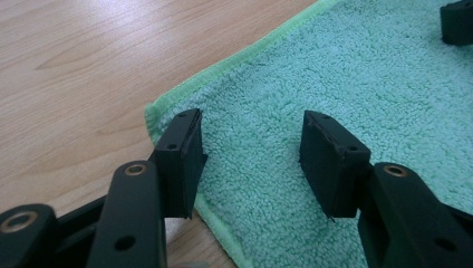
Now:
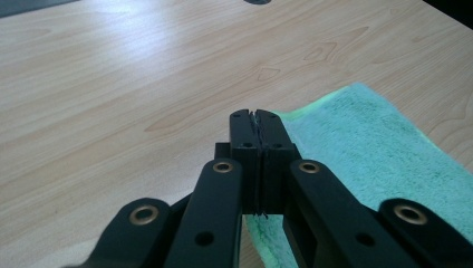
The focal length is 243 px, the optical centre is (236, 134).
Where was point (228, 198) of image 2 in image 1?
on the gripper
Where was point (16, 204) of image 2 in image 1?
out of view
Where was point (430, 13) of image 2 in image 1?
out of view
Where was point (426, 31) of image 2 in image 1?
out of view
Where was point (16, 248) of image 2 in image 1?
out of view
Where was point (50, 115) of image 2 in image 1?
out of view
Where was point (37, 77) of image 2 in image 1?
out of view
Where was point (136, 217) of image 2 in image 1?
on the gripper
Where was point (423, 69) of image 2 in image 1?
out of view
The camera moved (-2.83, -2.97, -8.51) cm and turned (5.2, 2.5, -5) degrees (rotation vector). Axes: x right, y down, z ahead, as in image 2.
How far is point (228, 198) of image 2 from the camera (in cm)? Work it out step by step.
Same point in image 1: it moves with the camera, so can't triangulate
Depth by eye ≈ 6.4 cm
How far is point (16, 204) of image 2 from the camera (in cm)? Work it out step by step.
Same point in image 1: out of view, so can't triangulate
Depth by eye ≈ 16.9 cm
